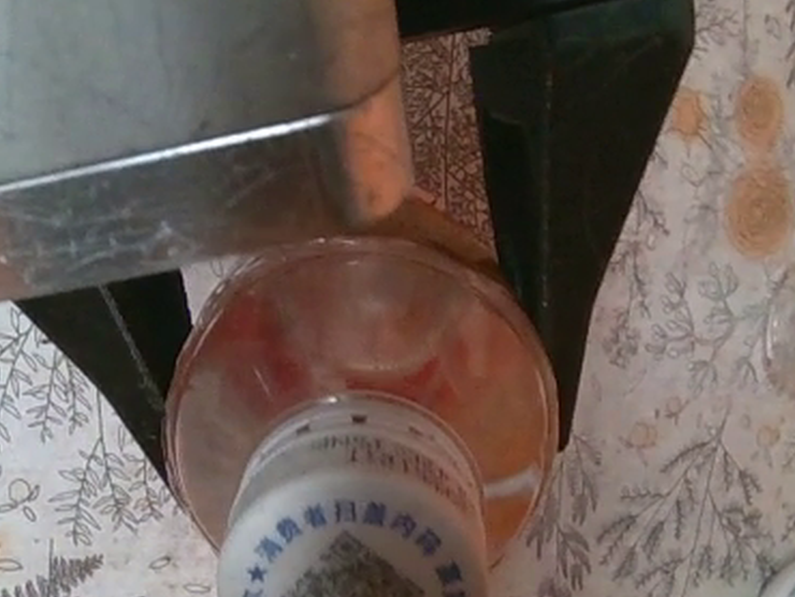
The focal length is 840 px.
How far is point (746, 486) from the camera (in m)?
0.358
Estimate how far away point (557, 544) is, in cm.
32.3
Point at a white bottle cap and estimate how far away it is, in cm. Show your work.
Position in the image: (355, 546)
Edges: (222, 550), (484, 550)
Size in the image = 484 - 222 = 262 px
Physical size ≈ 2.7 cm
Distance = focal length × physical size / size in the image = 840 × 2.7 / 262 = 8.7 cm
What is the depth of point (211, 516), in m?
0.138
